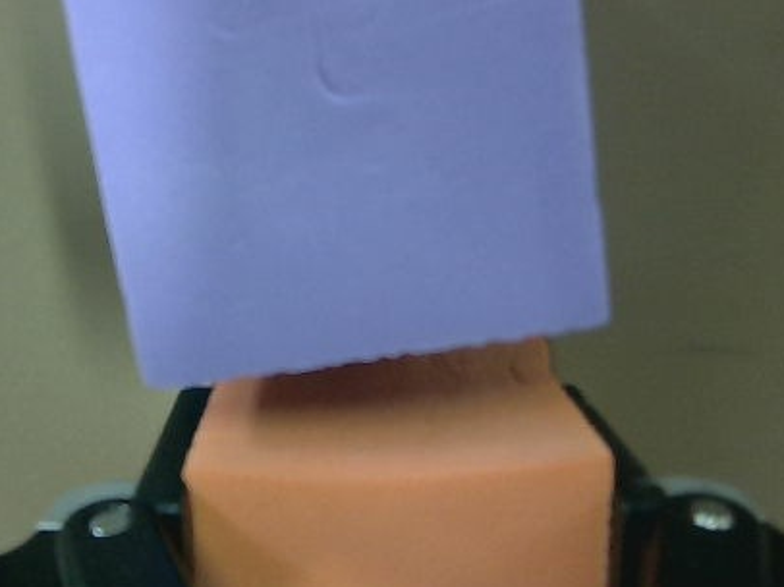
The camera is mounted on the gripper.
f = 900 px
(1) What distance is the orange block from the camera at?
Solution: 0.11 m
